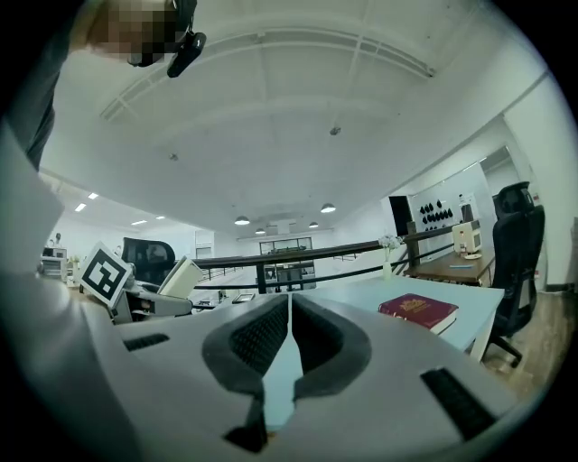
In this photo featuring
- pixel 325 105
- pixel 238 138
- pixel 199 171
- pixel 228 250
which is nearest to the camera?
pixel 325 105

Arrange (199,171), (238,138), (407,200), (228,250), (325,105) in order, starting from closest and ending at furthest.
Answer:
(325,105)
(238,138)
(199,171)
(407,200)
(228,250)

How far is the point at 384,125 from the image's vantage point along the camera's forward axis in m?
2.261

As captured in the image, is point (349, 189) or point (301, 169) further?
point (349, 189)

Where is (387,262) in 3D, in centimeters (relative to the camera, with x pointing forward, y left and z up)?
(75.2, -63.1, -21.8)

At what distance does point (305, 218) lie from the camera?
21.010 feet

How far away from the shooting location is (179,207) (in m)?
3.645

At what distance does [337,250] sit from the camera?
39.95 inches

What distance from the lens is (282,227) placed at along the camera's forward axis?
6.258 m

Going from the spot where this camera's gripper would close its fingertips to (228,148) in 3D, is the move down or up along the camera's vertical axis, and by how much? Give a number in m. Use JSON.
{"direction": "up", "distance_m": 1.801}

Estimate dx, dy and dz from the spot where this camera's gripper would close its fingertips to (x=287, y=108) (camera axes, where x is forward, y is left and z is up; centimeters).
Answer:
(186.6, 3.2, 219.9)

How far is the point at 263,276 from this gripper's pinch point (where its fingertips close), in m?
0.956

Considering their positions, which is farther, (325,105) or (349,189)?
(349,189)

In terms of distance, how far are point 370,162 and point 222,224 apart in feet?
18.427

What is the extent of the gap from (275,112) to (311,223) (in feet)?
17.107

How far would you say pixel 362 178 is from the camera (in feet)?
11.430

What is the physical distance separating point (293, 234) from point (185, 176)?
17.081ft

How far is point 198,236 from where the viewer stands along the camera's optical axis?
16.819 feet

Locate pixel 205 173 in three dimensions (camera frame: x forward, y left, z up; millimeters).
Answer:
(3040, 2172, 1409)

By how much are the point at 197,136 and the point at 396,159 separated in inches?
163.09

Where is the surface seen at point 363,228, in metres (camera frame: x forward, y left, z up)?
(4.420, -2.577, -0.016)

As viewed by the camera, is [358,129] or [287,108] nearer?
[287,108]

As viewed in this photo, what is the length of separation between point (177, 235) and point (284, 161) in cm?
519.1

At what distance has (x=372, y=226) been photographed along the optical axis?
3.963 m

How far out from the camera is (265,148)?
2.775 metres

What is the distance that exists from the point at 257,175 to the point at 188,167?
5.887 ft

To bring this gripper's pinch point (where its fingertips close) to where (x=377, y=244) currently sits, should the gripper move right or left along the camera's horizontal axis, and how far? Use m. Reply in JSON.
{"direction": "right", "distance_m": 0.723}
